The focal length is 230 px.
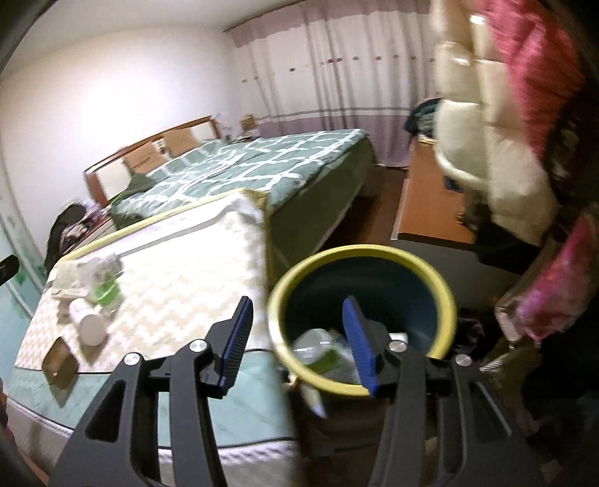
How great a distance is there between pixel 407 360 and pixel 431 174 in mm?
1087

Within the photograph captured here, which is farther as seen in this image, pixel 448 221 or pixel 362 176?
pixel 362 176

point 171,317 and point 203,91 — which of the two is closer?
point 171,317

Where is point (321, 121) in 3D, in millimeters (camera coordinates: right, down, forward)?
(329, -1654, 2743)

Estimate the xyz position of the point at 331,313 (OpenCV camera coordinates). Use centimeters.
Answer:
(6.1, 11.9, 38.9)

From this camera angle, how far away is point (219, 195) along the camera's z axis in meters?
0.468

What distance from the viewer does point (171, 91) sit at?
212.5cm

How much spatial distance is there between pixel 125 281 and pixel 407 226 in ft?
2.245

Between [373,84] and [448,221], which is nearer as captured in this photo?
[448,221]

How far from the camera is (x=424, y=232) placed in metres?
0.564

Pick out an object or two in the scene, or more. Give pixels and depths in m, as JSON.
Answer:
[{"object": "mattress", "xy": [180, 262], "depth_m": 0.328}]

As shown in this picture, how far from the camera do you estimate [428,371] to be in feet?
0.204

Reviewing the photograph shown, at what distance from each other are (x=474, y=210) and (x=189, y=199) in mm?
1214

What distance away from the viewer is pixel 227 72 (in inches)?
106.53

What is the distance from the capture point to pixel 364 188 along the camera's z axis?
2.285 meters

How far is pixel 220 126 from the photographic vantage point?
9.548 ft

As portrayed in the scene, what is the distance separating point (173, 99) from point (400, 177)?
2.992 meters

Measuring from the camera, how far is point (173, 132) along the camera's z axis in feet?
7.369
